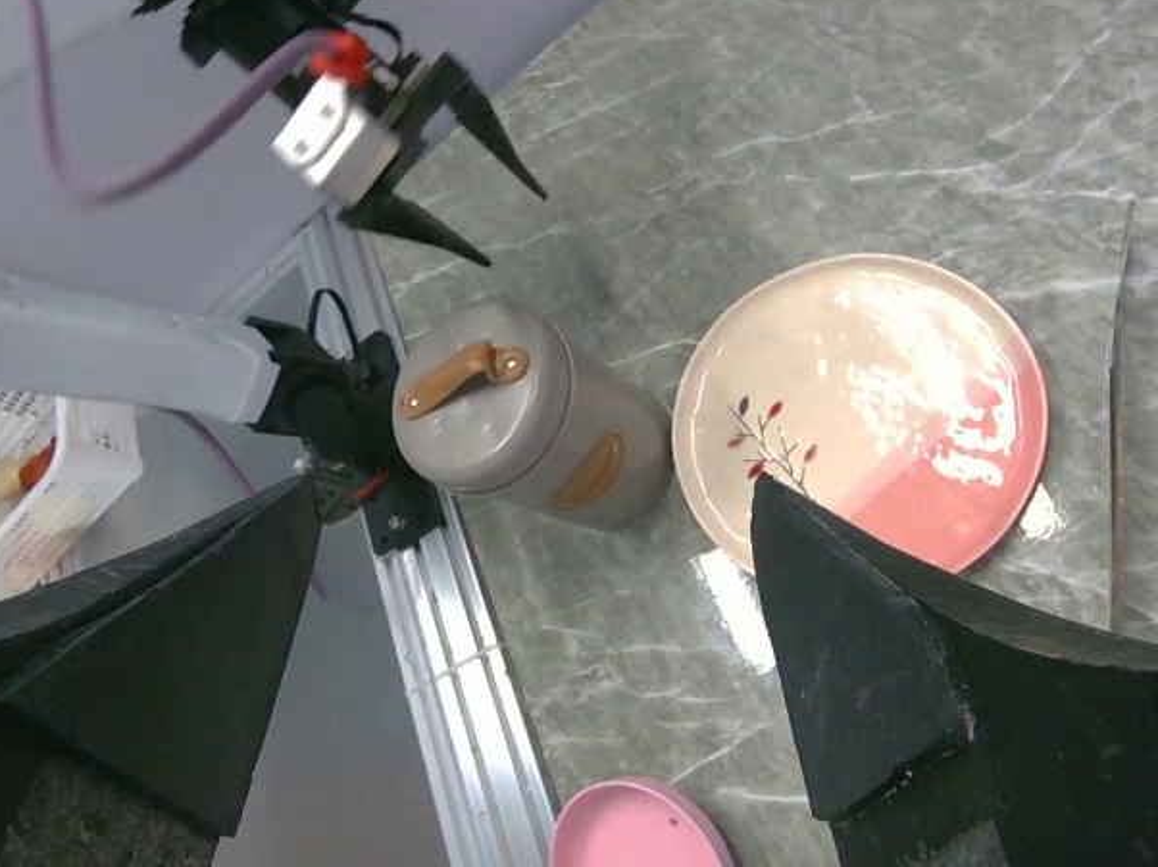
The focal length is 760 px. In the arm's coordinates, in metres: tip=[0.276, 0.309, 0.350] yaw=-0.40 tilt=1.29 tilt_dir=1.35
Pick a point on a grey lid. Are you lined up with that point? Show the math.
Grey lid: pixel (479, 443)
Going straight down, the gripper lands at: (869, 623)
Gap right in the picture ≈ -0.149 m
Gap up in the picture ≈ 0.083 m
Picture right, in the arm's axes = (cos(yaw), sin(yaw)) = (cos(-0.40), sin(-0.40)) = (0.921, -0.389)
Picture up, in the arm's axes = (-sin(yaw), cos(yaw)) = (0.389, 0.921)
Move = gap right × picture right + gap up × picture up = -0.149 × (0.921, -0.389) + 0.083 × (0.389, 0.921) = (-0.105, 0.134) m
Target = tip + move = (0.276, 0.309) + (-0.105, 0.134) = (0.171, 0.443) m
Length of the move = √((-0.105)² + 0.134²) = 0.170 m
Lined up (within 0.02 m)? 0.170 ≥ 0.02, so no
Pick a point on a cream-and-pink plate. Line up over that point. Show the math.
Cream-and-pink plate: pixel (870, 381)
Going straight down, the gripper lands at: (869, 623)
Gap right in the picture ≈ 0.019 m
Gap up in the picture ≈ 0.136 m
Picture right, in the arm's axes = (cos(yaw), sin(yaw)) = (cos(-0.40), sin(-0.40)) = (0.921, -0.389)
Picture up, in the arm's axes = (-sin(yaw), cos(yaw)) = (0.389, 0.921)
Move = gap right × picture right + gap up × picture up = 0.019 × (0.921, -0.389) + 0.136 × (0.389, 0.921) = (0.070, 0.118) m
Target = tip + move = (0.276, 0.309) + (0.070, 0.118) = (0.346, 0.427) m
Length of the move = √(0.070² + 0.118²) = 0.137 m
Already lined up (within 0.02 m)? 0.137 ≥ 0.02, so no
